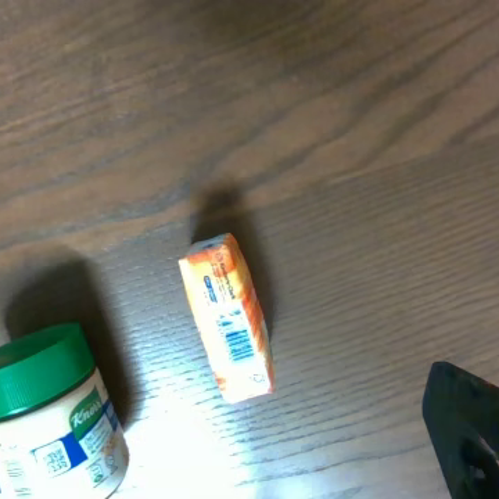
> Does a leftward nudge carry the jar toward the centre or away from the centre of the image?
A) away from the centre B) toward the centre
A) away from the centre
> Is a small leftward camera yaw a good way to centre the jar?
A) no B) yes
B) yes
